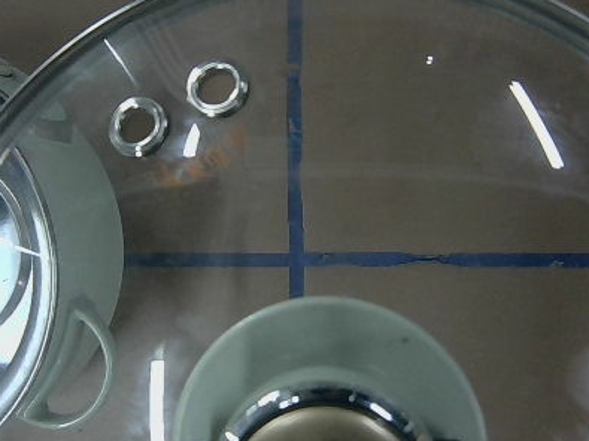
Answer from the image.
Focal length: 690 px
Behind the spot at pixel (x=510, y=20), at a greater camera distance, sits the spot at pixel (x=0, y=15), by 0.28 m.
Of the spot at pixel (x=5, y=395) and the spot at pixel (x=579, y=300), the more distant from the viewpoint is the spot at pixel (x=579, y=300).
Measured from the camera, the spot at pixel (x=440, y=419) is 0.15 m away.
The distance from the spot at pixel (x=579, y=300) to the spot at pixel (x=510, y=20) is 0.33 m.
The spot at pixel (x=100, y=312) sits 0.40 m from the camera.
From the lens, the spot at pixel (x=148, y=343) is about 0.44 m away.
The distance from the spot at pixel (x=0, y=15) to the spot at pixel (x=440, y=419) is 0.44 m.
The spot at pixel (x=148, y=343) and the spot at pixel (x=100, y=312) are 0.06 m apart.
